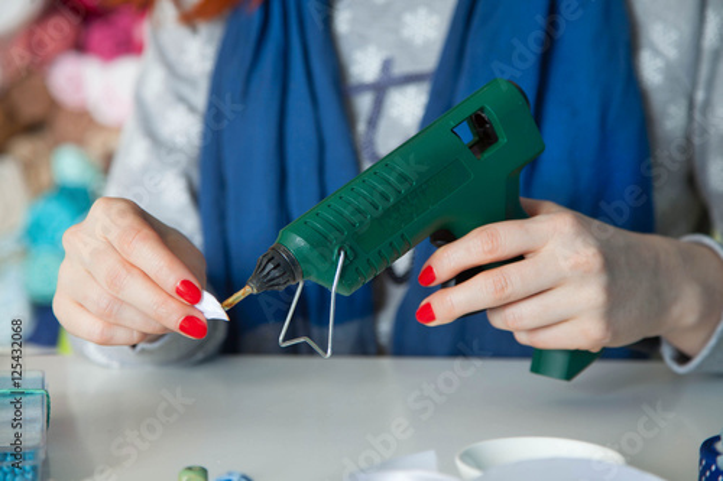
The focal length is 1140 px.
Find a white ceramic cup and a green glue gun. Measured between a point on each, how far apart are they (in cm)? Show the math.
White ceramic cup: pixel (527, 451), depth: about 55.3 cm
Green glue gun: pixel (415, 210), depth: about 59.5 cm
Gap across the image: about 12.9 cm
Depth gap = 59.5 - 55.3 = 4.2 cm
Total distance = sqrt(gap across the image^2 + depth gap^2) = sqrt(12.9^2 + 4.2^2) = 13.6 cm
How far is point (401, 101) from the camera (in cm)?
84.0
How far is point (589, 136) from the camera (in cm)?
80.0
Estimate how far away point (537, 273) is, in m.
0.607
